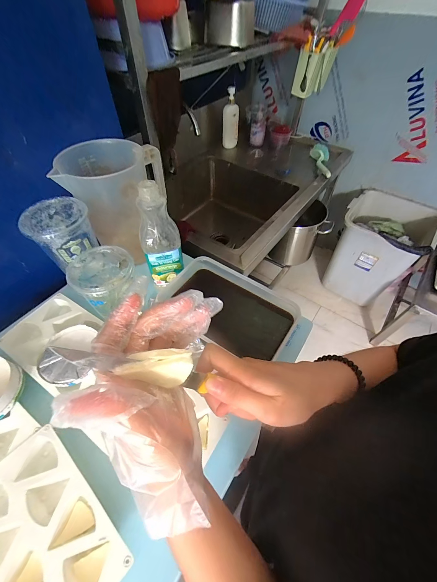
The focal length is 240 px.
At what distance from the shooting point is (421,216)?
1.34 metres

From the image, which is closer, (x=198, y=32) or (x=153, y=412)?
(x=153, y=412)

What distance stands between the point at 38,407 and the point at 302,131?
162.3 cm

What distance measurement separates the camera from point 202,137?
45.45 inches

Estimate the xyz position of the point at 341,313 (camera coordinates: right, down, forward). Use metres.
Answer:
(0.747, 0.135, 1.478)

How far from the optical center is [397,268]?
124.6 cm

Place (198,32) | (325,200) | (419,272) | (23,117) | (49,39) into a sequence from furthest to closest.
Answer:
(419,272)
(325,200)
(198,32)
(23,117)
(49,39)

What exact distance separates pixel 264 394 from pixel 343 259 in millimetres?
1355

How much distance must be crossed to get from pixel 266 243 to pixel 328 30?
0.96 m

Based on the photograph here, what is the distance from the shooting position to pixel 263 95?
4.539ft

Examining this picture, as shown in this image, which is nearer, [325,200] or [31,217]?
[31,217]

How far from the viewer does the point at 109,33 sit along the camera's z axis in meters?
0.55

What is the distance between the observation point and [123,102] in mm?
614

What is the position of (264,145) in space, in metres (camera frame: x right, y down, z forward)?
(0.235, -0.739, 1.243)

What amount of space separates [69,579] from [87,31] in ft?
2.74

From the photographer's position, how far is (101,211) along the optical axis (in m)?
0.51

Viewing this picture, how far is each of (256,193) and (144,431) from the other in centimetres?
120.8

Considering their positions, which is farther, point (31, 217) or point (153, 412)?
point (31, 217)

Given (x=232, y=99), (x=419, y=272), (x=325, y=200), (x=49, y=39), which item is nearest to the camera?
(x=49, y=39)

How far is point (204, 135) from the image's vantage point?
115.0 cm

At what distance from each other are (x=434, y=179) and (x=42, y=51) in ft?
5.38

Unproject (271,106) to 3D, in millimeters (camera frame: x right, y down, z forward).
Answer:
(301, -1048, 1385)

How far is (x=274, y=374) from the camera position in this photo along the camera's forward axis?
0.21 meters
